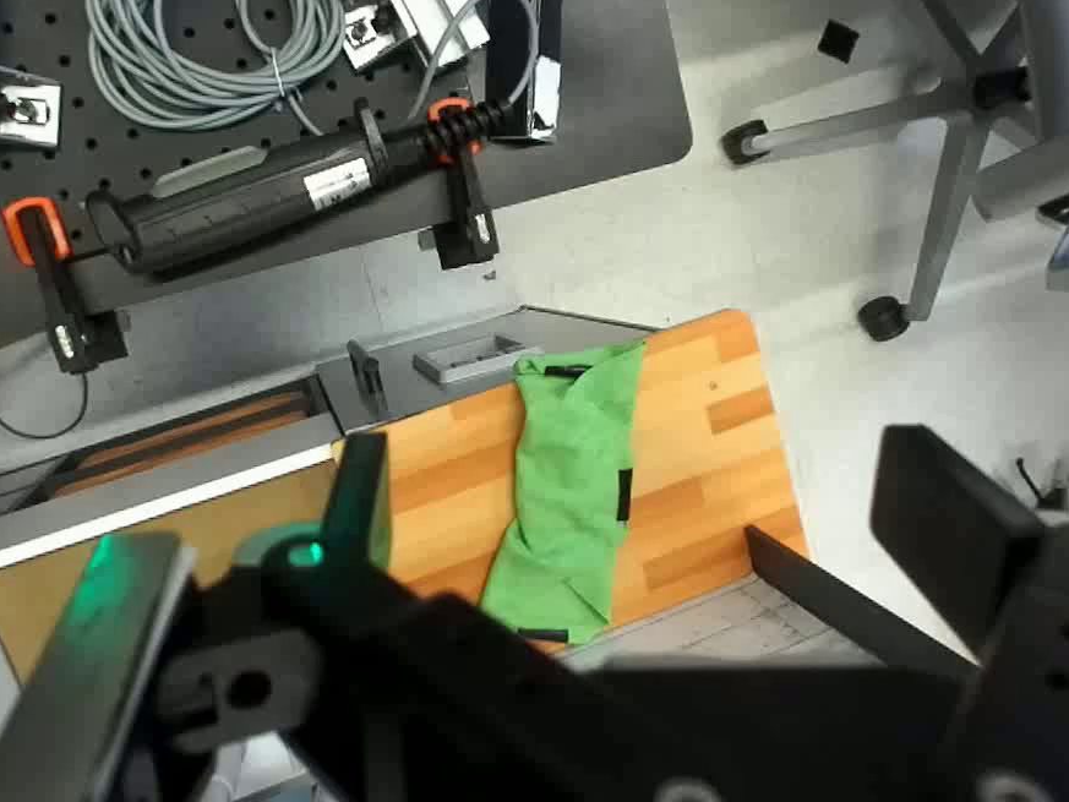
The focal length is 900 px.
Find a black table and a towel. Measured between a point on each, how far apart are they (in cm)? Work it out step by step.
Black table: pixel (547, 178), depth ~ 66.3 cm
Towel: pixel (567, 484), depth ~ 77.4 cm
Offset in the image plane ~ 24.2 cm
Depth offset = 77.4 - 66.3 = 11.1 cm
Distance = sqrt(offset in the image plane**2 + depth offset**2) = sqrt(24.2**2 + 11.1**2) = 26.6 cm
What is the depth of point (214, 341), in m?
1.325
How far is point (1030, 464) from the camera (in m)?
1.653
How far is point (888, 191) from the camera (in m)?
1.522
